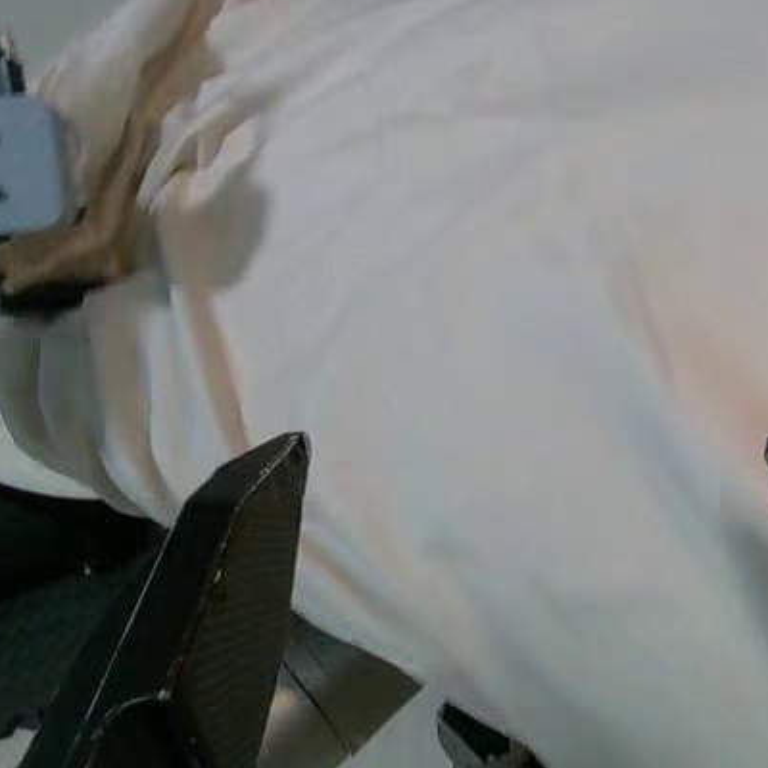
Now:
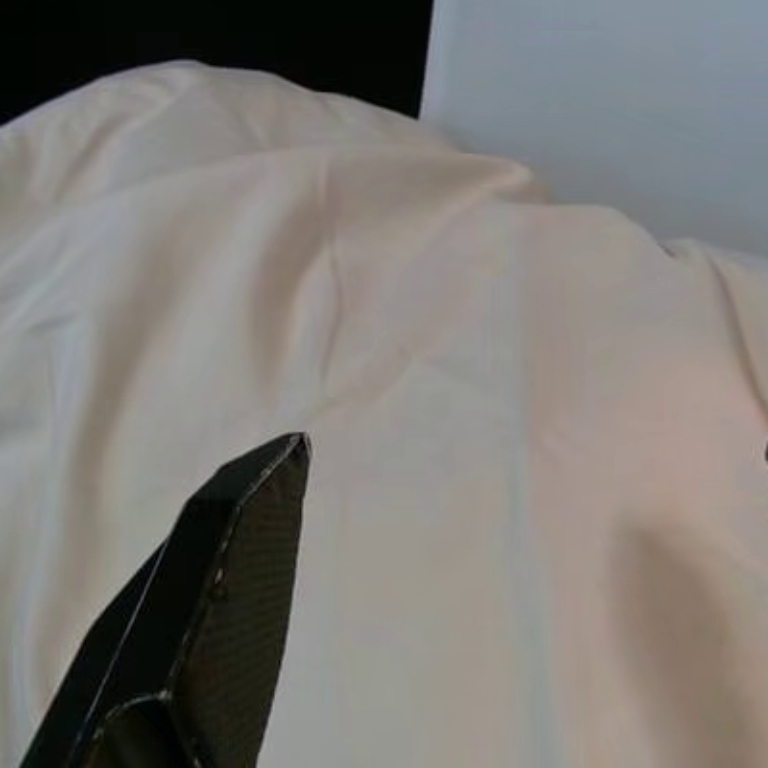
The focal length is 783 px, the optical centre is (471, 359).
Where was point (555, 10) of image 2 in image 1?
out of view
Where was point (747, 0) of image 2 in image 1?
out of view
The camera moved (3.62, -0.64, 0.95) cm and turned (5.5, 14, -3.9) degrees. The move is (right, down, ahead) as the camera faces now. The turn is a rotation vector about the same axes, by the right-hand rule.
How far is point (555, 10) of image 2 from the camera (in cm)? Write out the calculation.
In image 1: out of view, so can't triangulate
Depth ≈ 38.7 cm
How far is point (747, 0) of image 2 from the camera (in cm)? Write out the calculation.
In image 1: out of view, so can't triangulate
Depth ≈ 34.3 cm
